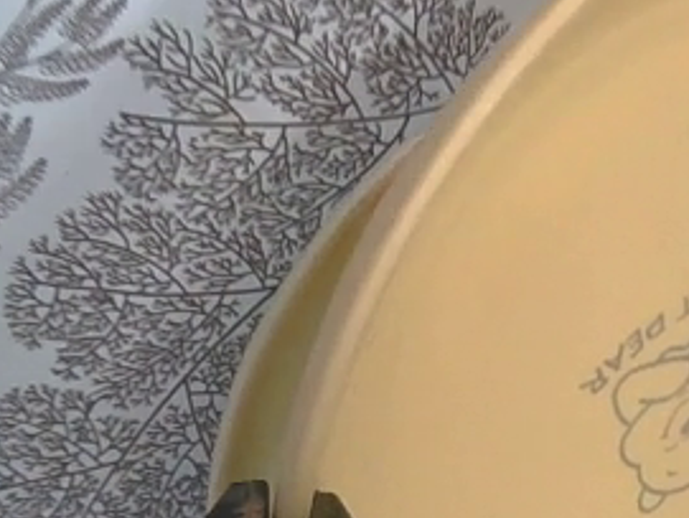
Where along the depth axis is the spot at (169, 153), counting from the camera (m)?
Maybe 0.185 m.
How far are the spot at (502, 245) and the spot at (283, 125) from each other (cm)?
About 5.1 cm apart.
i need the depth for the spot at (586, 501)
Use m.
Approximately 0.184 m.
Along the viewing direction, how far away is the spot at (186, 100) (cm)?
Depth: 18.2 cm.
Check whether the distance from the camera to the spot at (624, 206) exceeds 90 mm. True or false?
True.
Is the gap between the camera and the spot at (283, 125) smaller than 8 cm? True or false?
False.
